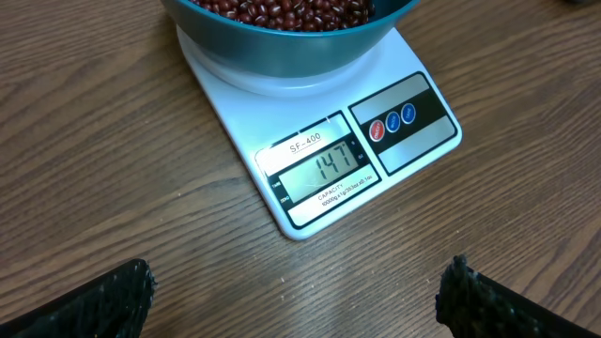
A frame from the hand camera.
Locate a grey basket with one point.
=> I can't see the grey basket here.
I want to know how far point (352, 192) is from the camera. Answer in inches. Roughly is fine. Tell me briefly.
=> Roughly 8 in from the viewpoint.
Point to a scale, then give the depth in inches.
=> (412, 131), 9 in
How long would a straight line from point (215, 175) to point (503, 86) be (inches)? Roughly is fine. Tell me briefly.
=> roughly 10 in
